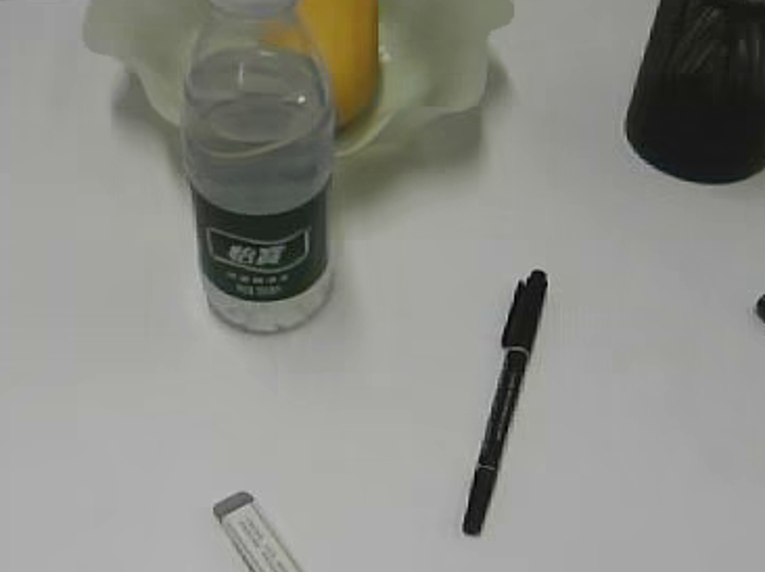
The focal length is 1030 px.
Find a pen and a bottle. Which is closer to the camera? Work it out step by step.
Pen: at (527, 305), depth ≈ 46.5 cm
Bottle: at (258, 113), depth ≈ 38.1 cm
Depths: 38.1 < 46.5
Closer: bottle
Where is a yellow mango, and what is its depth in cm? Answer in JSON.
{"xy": [341, 44], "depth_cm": 50.2}
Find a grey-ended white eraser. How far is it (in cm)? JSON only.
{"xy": [258, 545], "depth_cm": 39.3}
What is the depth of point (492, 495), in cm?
41.9
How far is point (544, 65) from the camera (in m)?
0.58
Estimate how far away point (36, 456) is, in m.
0.43
